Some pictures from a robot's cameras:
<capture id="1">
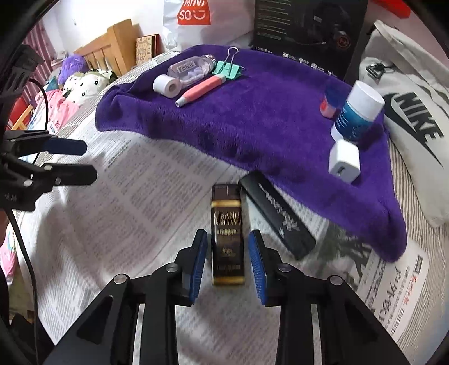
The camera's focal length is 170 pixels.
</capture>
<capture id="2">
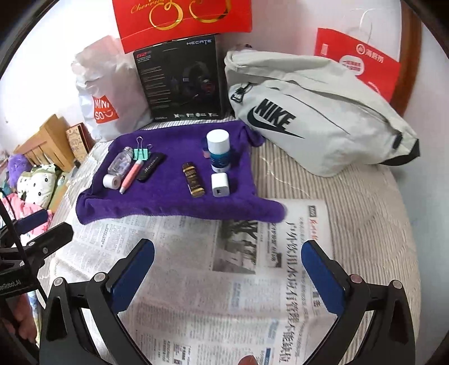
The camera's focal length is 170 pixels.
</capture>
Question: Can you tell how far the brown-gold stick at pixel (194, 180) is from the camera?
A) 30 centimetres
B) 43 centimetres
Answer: A) 30 centimetres

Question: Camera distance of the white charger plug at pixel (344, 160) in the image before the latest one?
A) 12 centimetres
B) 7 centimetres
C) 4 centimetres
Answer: A) 12 centimetres

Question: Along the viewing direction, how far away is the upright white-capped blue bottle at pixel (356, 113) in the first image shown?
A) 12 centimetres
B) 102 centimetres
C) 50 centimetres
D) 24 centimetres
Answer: A) 12 centimetres

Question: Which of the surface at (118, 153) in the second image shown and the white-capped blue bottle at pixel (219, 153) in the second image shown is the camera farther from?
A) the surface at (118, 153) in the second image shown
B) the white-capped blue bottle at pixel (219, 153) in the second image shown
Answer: A) the surface at (118, 153) in the second image shown

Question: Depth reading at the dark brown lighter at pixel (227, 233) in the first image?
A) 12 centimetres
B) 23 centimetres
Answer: A) 12 centimetres

